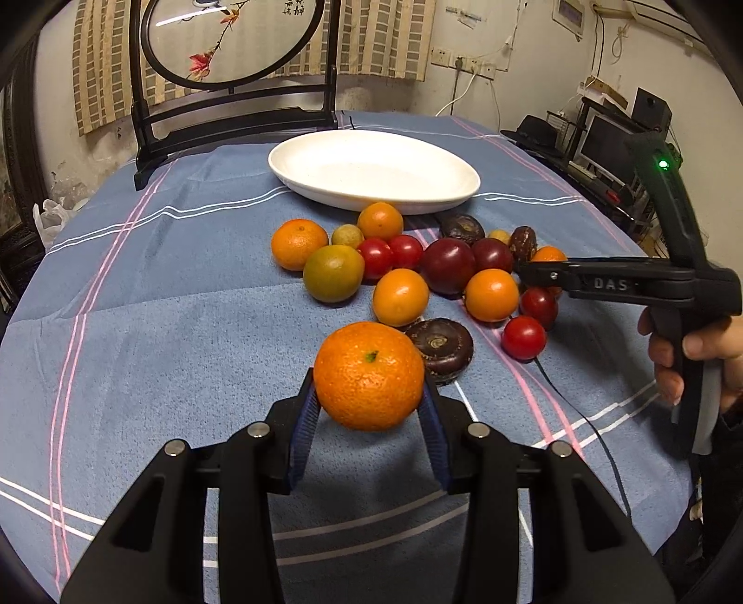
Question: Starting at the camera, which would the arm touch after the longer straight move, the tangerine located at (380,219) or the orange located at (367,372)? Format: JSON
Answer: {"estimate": "the tangerine"}

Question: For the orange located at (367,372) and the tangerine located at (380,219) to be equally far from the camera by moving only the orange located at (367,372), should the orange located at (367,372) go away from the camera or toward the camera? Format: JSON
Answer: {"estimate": "away from the camera"}

